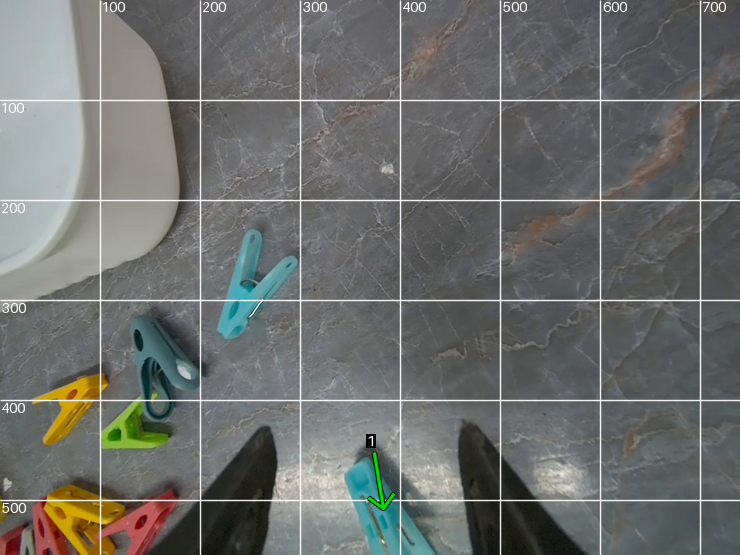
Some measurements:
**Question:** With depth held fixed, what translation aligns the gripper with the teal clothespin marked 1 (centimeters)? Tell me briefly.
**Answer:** 0.9 cm right and 6.5 cm down, roughly.

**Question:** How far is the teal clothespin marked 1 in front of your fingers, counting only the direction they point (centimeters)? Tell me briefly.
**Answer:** 1.8 cm.

